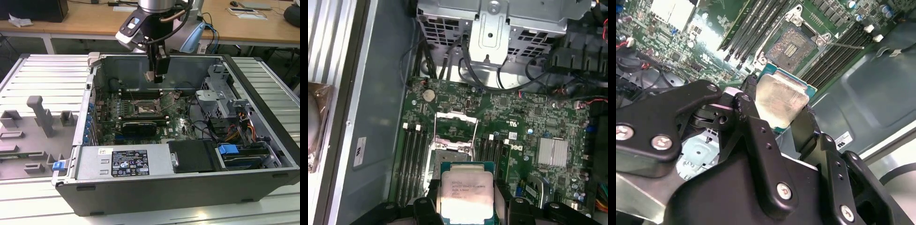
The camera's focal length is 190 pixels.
How far off is the cpu cover at x=455, y=116 from whoever took this picture, in centimeters? A rough figure will do. The camera is 31 cm from the cpu cover at x=455, y=116.
How far off is the spot at pixel x=559, y=108 from whoever took this picture, in centimeters? A rough figure will do. The camera is 30 cm from the spot at pixel x=559, y=108.
How far off is the spot at pixel x=318, y=12 from whoever took this picture, in centimeters? A rough figure will do. The camera is 35 cm from the spot at pixel x=318, y=12.
How far off is the spot at pixel x=447, y=136 from whoever took this picture, in centimeters? A rough figure will do. The camera is 30 cm from the spot at pixel x=447, y=136.
